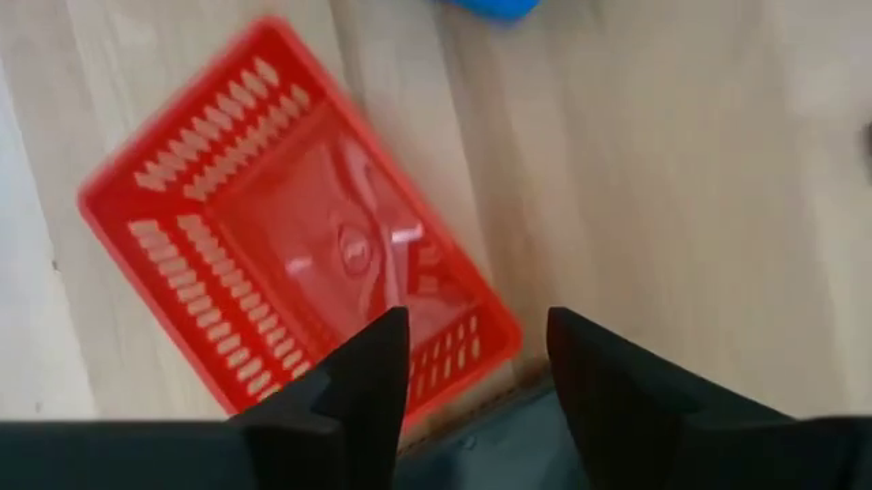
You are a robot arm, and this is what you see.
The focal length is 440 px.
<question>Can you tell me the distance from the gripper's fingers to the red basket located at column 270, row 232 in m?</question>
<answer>0.150</answer>
